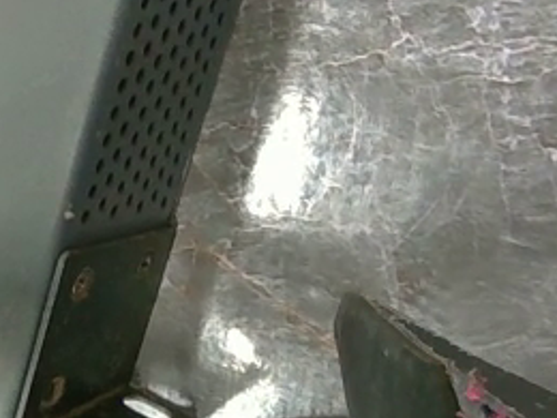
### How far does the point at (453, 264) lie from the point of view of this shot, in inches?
About 6 inches.

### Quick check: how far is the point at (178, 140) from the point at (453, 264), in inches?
About 2 inches apart.

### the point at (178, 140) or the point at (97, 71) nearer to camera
The point at (97, 71).

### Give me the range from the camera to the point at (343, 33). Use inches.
Looks like 7 inches.

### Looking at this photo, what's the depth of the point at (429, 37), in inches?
About 6 inches.

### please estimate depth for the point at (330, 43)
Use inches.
It's roughly 7 inches from the lens.

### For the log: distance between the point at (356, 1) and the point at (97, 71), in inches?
Just about 2 inches.

